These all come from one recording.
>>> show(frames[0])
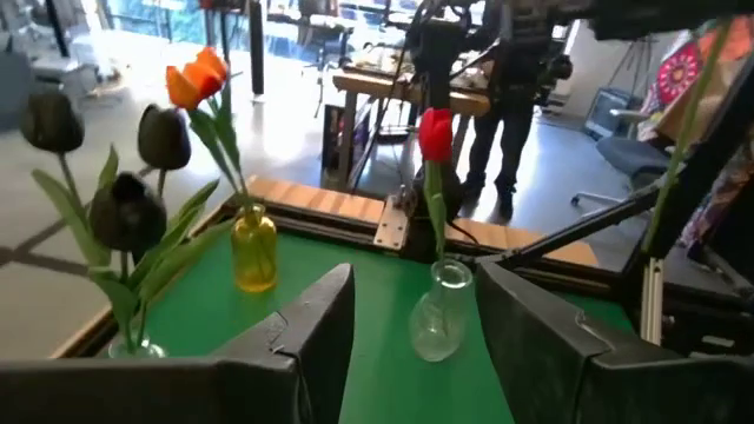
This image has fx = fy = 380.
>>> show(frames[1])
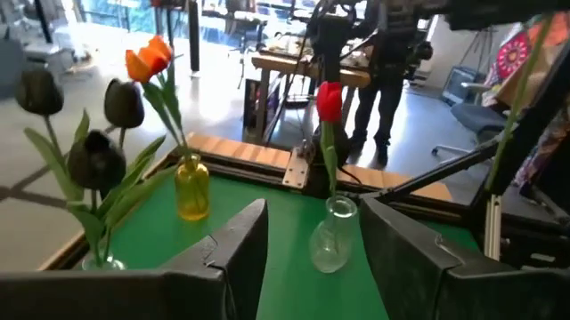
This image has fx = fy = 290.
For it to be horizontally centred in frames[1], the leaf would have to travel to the right.
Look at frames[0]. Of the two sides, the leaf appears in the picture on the left.
